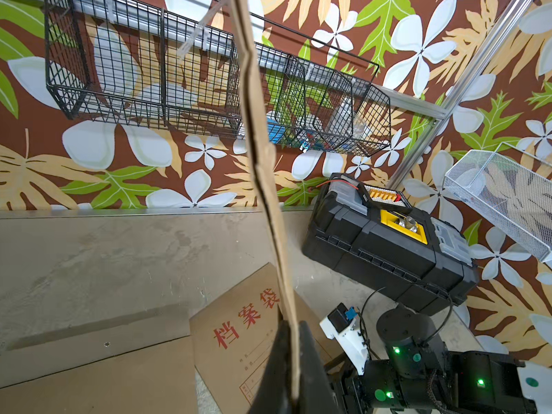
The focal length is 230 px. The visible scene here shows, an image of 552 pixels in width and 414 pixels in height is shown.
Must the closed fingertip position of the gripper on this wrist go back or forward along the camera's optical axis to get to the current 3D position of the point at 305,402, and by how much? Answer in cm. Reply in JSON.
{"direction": "back", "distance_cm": 3.6}

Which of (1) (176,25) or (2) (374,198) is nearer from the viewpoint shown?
(1) (176,25)

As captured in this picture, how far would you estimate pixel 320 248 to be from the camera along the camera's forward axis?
591mm

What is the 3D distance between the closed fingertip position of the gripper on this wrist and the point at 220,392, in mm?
382

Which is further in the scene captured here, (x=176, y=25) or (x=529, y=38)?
(x=529, y=38)

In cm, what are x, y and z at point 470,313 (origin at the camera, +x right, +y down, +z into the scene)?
(59.7, 30.6, 66.2)

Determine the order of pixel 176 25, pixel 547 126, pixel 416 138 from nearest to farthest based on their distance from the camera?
1. pixel 176 25
2. pixel 547 126
3. pixel 416 138

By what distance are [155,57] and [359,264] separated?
58.9 cm

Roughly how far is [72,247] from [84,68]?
313mm

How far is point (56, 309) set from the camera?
41.5cm

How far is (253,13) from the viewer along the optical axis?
1.361 ft

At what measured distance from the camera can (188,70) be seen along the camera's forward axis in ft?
1.480

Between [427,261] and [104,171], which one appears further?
[104,171]

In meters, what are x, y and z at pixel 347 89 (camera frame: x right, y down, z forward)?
(0.172, -0.261, 0.533)

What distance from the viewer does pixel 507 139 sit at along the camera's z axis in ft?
1.873

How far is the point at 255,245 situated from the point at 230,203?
168 mm

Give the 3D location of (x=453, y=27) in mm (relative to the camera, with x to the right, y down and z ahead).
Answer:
(450, -426, 542)

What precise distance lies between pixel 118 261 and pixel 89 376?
0.191 metres

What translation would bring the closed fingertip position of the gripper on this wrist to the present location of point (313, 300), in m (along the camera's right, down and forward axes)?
(0.082, 0.159, 0.452)

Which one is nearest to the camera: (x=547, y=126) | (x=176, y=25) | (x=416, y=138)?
(x=176, y=25)

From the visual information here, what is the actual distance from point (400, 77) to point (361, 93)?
0.479 feet

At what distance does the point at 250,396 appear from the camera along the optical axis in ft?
1.283

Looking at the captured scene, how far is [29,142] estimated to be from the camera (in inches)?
18.39

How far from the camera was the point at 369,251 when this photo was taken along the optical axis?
0.545 meters

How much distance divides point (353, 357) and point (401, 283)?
0.937 ft

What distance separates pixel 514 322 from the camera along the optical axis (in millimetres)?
565

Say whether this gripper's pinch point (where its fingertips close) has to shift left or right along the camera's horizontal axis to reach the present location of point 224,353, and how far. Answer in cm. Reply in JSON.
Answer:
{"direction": "left", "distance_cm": 9.7}
